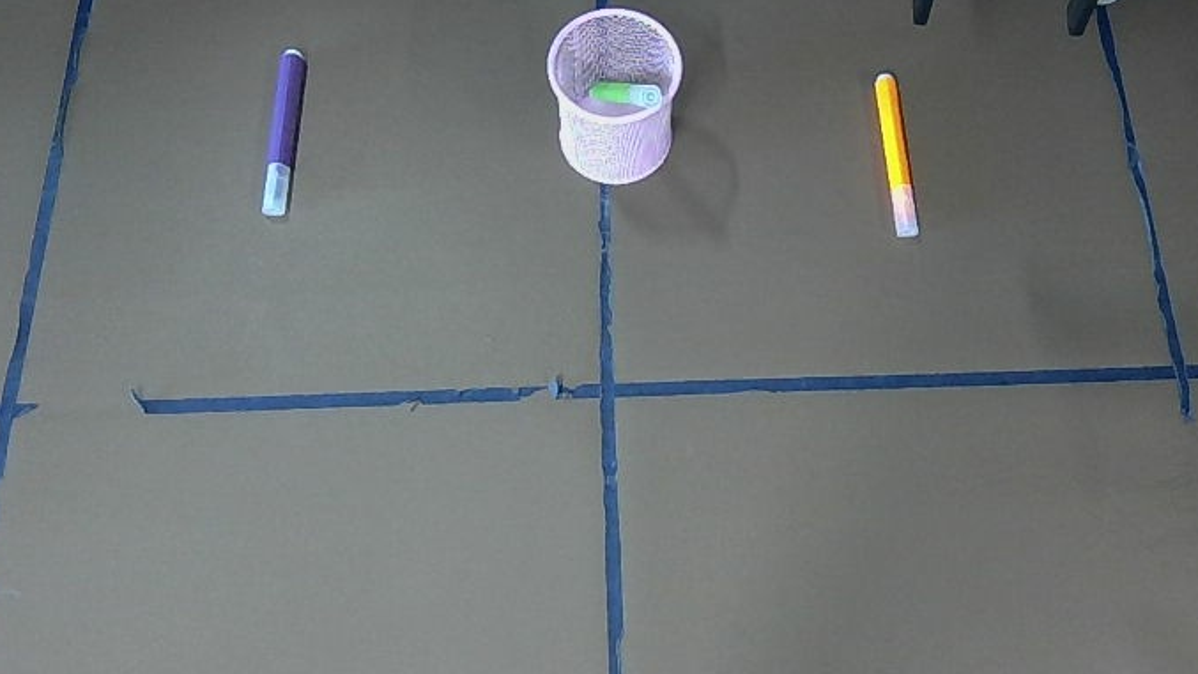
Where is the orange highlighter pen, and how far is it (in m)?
(899, 163), 0.914 m
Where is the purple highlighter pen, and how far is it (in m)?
(291, 75), 0.917 m
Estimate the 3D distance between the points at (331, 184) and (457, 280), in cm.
12.2
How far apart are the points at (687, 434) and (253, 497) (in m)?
0.285
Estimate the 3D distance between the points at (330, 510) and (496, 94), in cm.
32.8
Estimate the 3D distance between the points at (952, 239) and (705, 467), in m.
0.248
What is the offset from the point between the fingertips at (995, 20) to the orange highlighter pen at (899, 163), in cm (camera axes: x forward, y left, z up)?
18.6, 2.5, -7.3
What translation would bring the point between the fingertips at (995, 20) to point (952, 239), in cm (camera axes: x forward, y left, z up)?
16.2, -0.9, -13.0
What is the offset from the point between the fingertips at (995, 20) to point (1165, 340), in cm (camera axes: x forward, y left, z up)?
14.7, -15.8, -20.2
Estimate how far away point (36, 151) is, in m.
0.888
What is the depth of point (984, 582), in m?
0.792
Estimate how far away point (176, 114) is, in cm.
90.8
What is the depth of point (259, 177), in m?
0.885
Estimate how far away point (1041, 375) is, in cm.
85.3
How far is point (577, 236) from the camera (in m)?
0.881
